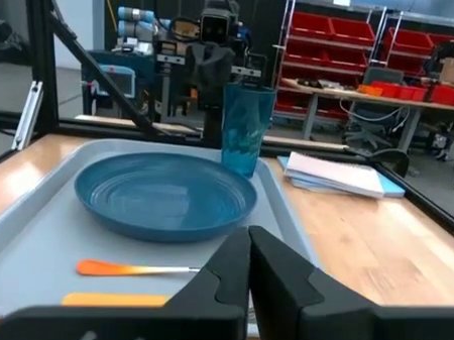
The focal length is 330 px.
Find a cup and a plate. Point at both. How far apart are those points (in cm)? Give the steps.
Cup: at (249, 100), depth ≈ 51.9 cm
Plate: at (166, 198), depth ≈ 47.4 cm
Difference in the image plane ≈ 19.6 cm
Depth difference = 51.9 − 47.4 = 4.5 cm
Total distance = √(difference in the image plane² + depth difference²) = √(19.6² + 4.5²) = 20.1 cm
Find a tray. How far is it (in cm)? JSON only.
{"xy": [7, 273], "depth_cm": 30.8}
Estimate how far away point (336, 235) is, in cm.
45.3
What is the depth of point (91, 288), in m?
0.305
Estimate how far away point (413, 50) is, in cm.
348.0
